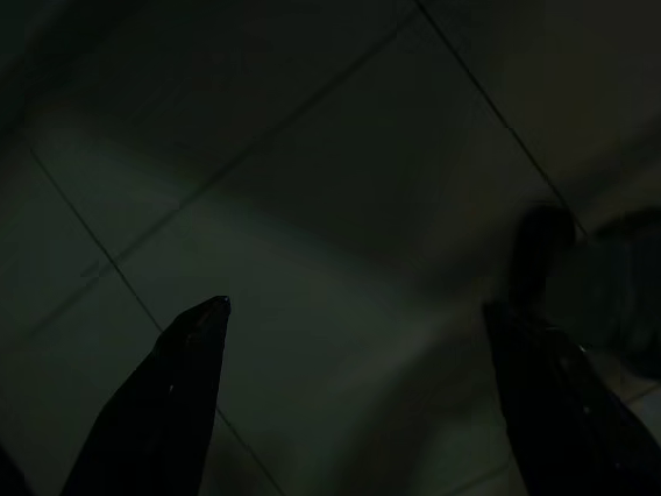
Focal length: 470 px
distance between the surface at column 425, row 353 and the surface at column 169, row 250:
348 mm
estimated depth of the surface at column 233, row 186:
577 mm
camera depth of the surface at column 279, row 115:
558 mm
